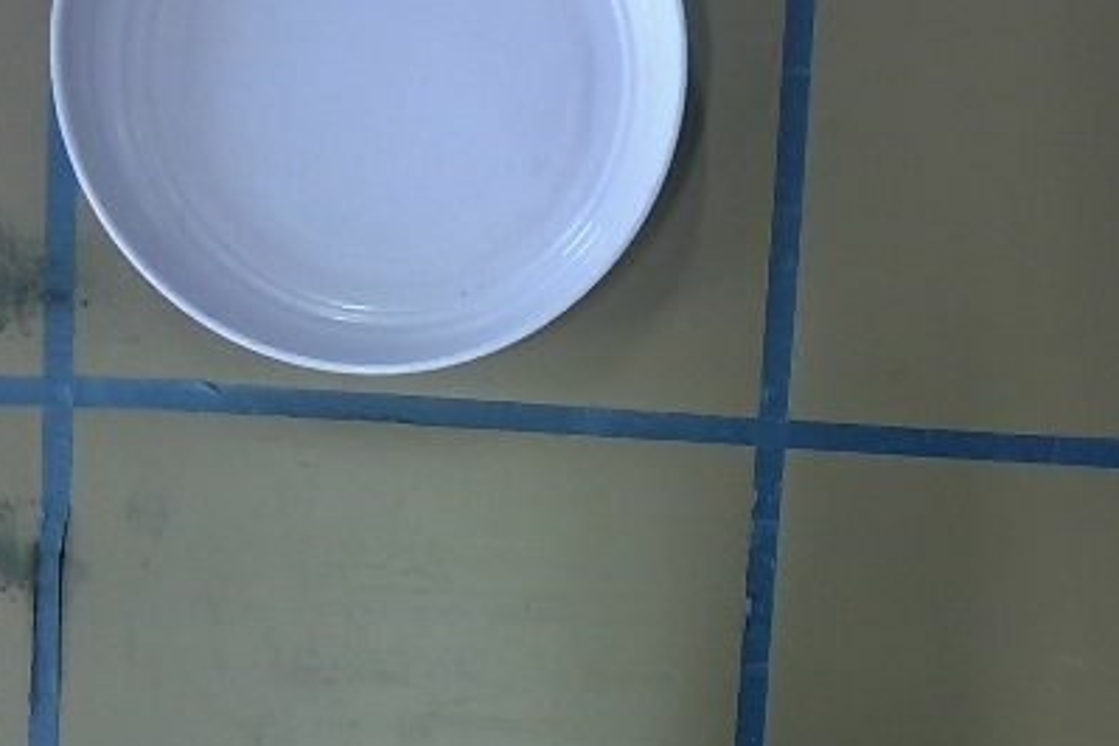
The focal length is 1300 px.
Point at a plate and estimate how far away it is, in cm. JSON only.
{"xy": [374, 54], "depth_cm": 42.6}
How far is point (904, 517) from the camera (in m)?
0.444
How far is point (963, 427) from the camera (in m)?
0.442
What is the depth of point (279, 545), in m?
0.439
